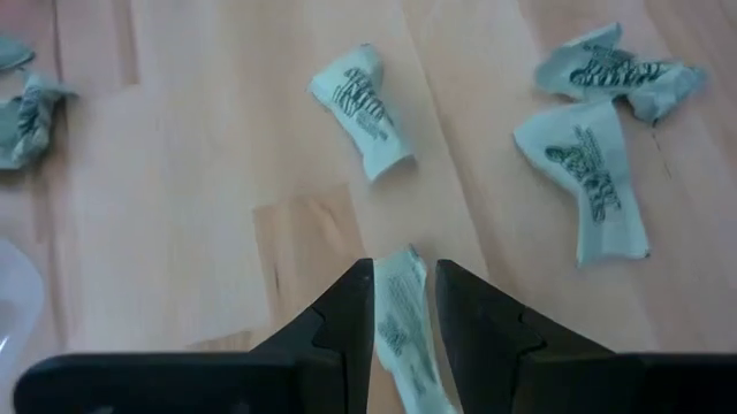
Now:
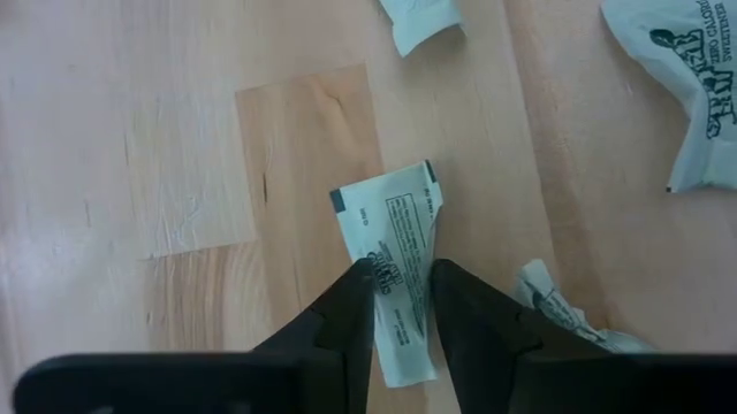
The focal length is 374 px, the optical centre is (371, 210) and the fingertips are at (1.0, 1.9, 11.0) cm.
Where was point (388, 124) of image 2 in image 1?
[368, 227]
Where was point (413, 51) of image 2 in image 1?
[379, 176]
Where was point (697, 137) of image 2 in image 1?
[587, 222]
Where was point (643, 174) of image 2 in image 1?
[559, 250]
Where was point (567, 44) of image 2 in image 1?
[491, 160]
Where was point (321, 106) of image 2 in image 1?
[317, 215]
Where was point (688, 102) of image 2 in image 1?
[577, 198]
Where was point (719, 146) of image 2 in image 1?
[607, 226]
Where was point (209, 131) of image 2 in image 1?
[232, 239]
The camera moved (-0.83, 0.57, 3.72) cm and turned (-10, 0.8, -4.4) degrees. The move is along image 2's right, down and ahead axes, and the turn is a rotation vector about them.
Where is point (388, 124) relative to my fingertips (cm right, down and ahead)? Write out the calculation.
Same point in image 1: (368, 227)
Lens distortion: small
With the camera's turn undone = (368, 227) rotated by (10, -0.8, 4.4) degrees = (364, 161)
Shift in y = 161 - 124 = 37 px
Pixels from centre = 161 - 210 = -49 px
Depth = (focal length * move down - pixels from centre * move ahead) / shift = (374 * 0.57 - (-49) * 3.72) / 37 = (213.18 - (-182.28)) / 37 = 395.46 / 37 = 10.7 cm
Right of the camera = (x - centre x) * depth / focal length = (388 - 371) * 10.7 / 374 = 0.5 cm
Down from the camera = (y - centre y) * depth / focal length = (124 - 210) * 10.7 / 374 = -2.5 cm
Offset = (right, down, depth) - fingertips = (0.5, -2.5, 10.7) - (1.0, 1.9, 11.0) = (-0.5, -4.4, -0.3) cm
Is that point where the fingertips would close? no
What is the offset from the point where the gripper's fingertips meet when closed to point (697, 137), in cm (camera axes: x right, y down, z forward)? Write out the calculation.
Same point in image 1: (587, 222)
Lens distortion: small
With the camera's turn undone = (587, 222) rotated by (10, -0.8, 4.4) degrees = (582, 173)
Shift in x = 582 - 697 = -115 px
Pixels from centre = 582 - 371 = 211 px
Depth = (focal length * move right - pixels from centre * move ahead) / shift = (374 * (-0.83) - 211 * 3.72) / (-115) = (-310.42 - 784.92) / (-115) = -1095.34 / (-115) = 9.5 cm
Right of the camera = (x - centre x) * depth / focal length = (697 - 371) * 9.5 / 374 = 8.3 cm
Down from the camera = (y - centre y) * depth / focal length = (137 - 210) * 9.5 / 374 = -1.9 cm
Offset = (right, down, depth) - fingertips = (8.3, -1.9, 9.5) - (1.0, 1.9, 11.0) = (7.3, -3.8, -1.5) cm
Is that point where the fingertips would close? no
